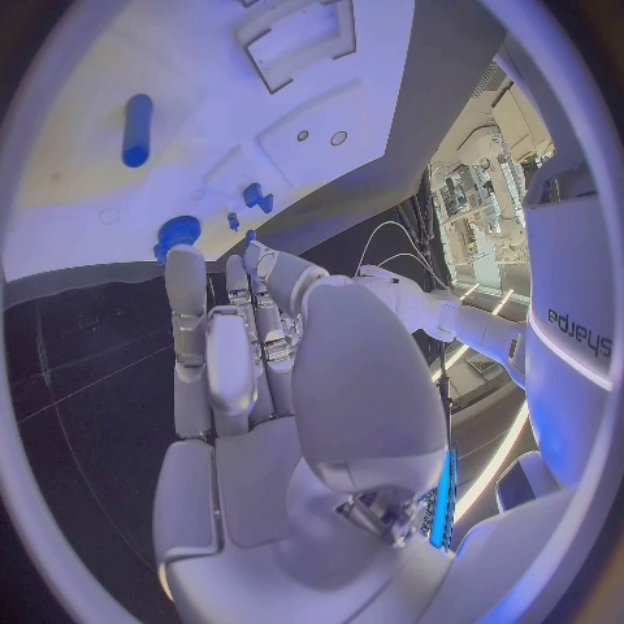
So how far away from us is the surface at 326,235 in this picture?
about 65.3 centimetres
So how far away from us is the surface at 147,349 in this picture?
about 55.3 centimetres
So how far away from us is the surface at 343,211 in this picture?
about 46.1 centimetres
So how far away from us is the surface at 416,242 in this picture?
about 63.3 centimetres
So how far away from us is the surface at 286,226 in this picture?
about 40.5 centimetres
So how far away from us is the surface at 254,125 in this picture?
about 12.1 centimetres
